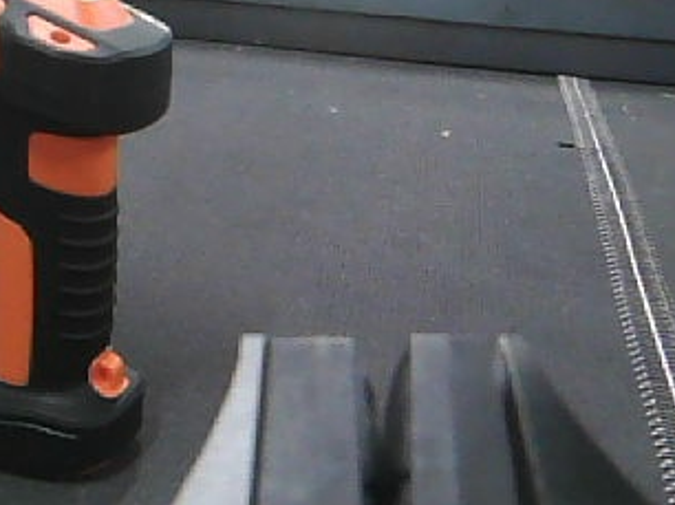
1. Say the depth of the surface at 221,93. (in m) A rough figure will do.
0.85 m
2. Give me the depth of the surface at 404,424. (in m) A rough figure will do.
0.10 m
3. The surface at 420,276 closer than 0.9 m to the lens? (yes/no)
yes
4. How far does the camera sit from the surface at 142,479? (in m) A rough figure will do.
0.41 m
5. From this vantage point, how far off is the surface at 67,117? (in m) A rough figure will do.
0.34 m
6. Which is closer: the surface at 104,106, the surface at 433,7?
the surface at 104,106
